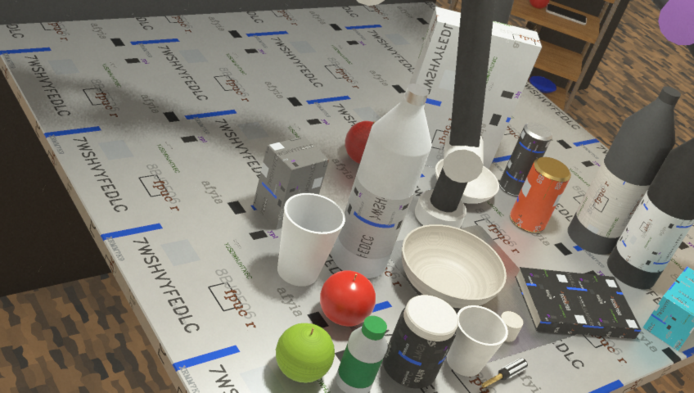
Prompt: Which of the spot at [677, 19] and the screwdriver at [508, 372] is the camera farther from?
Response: The spot at [677, 19]

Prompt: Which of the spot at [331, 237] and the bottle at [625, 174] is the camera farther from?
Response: The bottle at [625, 174]

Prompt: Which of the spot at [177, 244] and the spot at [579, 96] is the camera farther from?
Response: The spot at [579, 96]

